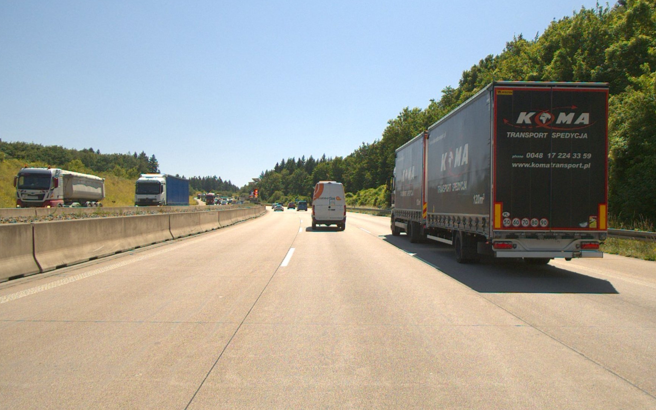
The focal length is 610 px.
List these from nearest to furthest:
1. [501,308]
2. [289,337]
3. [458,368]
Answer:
[458,368], [289,337], [501,308]

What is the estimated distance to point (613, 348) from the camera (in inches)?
263

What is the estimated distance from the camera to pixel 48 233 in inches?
534

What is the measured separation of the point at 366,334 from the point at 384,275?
20.7 ft

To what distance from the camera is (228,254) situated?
18388 mm

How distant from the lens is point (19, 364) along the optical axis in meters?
5.84

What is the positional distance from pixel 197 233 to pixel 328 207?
7.37 metres

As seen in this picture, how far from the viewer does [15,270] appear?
11999 mm

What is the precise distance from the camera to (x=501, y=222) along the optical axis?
40.6 feet

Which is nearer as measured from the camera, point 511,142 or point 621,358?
point 621,358

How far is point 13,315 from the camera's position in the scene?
827 cm

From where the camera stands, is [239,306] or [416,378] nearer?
[416,378]

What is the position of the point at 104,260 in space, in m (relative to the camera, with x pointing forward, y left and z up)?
(16.42, 5.97, -1.41)

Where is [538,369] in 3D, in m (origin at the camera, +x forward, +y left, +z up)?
(5.76, -2.00, -1.49)

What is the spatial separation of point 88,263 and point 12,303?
20.9 ft

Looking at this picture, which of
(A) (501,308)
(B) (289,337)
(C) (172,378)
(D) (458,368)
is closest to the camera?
(C) (172,378)

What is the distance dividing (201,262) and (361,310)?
7.89m

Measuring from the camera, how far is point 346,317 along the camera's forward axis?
8.39 metres

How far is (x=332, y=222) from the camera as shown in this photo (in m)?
33.1

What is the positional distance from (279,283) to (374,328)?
455cm

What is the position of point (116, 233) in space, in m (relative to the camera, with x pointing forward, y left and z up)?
(18.10, 6.26, -0.80)

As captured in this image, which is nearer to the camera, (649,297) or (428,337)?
(428,337)

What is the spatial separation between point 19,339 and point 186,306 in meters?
2.63
